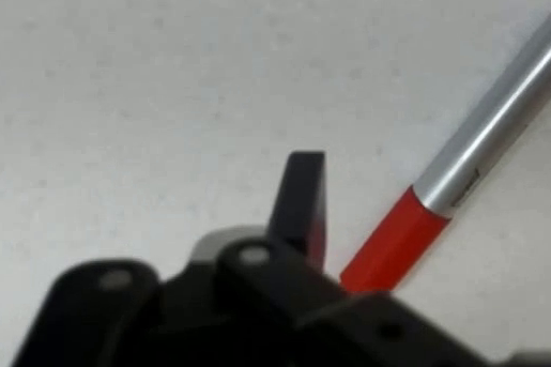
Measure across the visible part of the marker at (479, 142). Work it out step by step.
Real span ~ 1.7 cm
Endpoints: (459, 126), (499, 159)
Span in pixels = sqrt((499 - 459)**2 + (159 - 126)**2) = 52 px
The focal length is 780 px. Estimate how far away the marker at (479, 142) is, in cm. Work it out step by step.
Depth = focal length * real span / span in pixels = 780 * 1.7 / 52 = 25.5 cm
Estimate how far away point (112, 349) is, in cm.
9.3
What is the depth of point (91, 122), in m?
0.261
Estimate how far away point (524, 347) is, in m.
0.309
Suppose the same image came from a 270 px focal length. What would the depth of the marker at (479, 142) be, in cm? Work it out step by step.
Depth = focal length * real span / span in pixels = 270 * 1.7 / 52 = 8.8 cm
